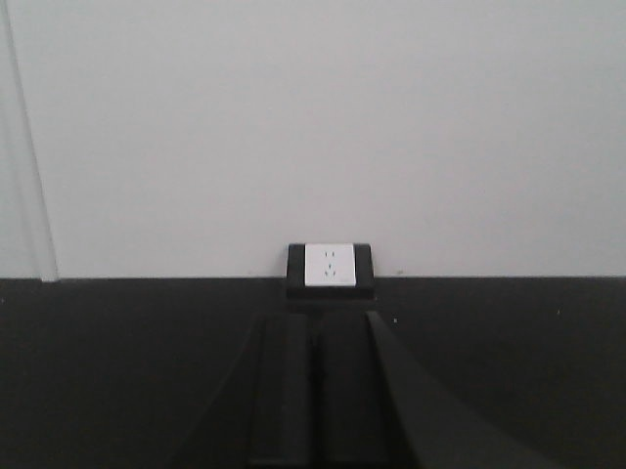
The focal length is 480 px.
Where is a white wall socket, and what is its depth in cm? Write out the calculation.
Location: (329, 263)
Endpoints: (304, 264), (354, 264)
Size in the image = 354 - 304 = 50 px
Actual size: about 8.5 cm
Depth = focal length * actual size / size in the image = 480 * 8.5 / 50 = 81.6 cm
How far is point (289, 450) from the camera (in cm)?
7.2
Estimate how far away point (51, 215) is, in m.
0.846
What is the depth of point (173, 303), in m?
0.798
